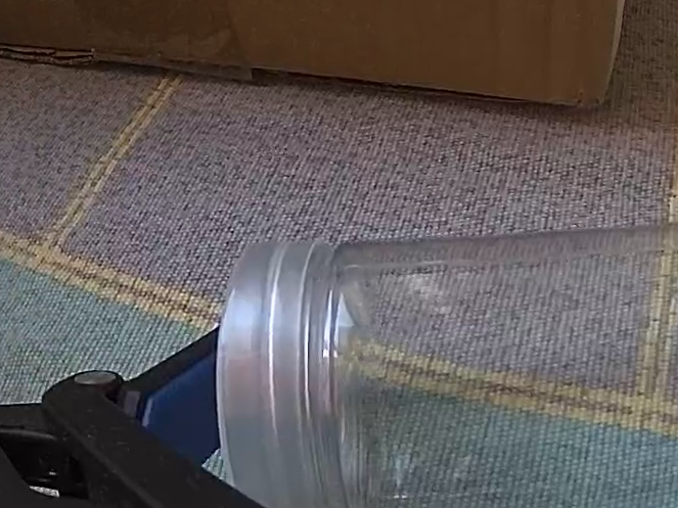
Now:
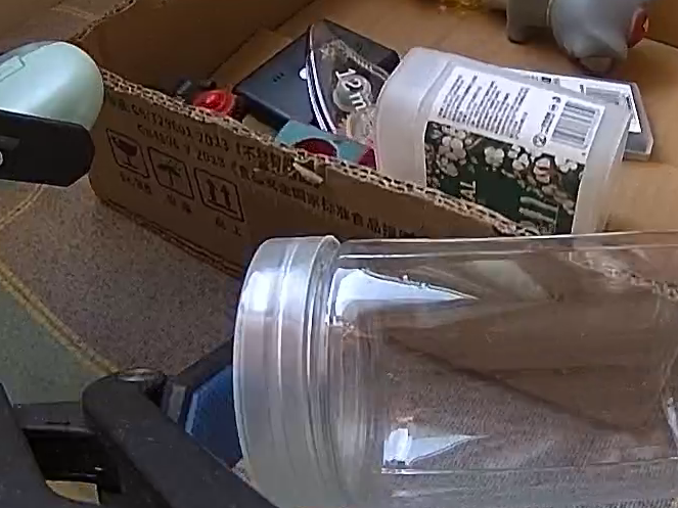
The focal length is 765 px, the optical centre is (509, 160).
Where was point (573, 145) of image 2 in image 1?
out of view
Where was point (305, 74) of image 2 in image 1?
out of view
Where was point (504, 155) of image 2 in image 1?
out of view
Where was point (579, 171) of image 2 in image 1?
out of view
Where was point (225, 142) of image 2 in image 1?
out of view
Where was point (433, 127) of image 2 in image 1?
out of view
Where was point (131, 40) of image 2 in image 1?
out of view
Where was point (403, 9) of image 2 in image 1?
out of view
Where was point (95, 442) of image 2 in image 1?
on the gripper
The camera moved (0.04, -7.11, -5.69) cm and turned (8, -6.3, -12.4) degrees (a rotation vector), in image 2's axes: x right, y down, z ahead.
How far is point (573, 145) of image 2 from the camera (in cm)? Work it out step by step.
Match in image 1: out of view, so can't triangulate
Estimated depth ≈ 24.4 cm
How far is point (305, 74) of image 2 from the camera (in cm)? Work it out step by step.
Match in image 1: out of view, so can't triangulate
Estimated depth ≈ 34.0 cm
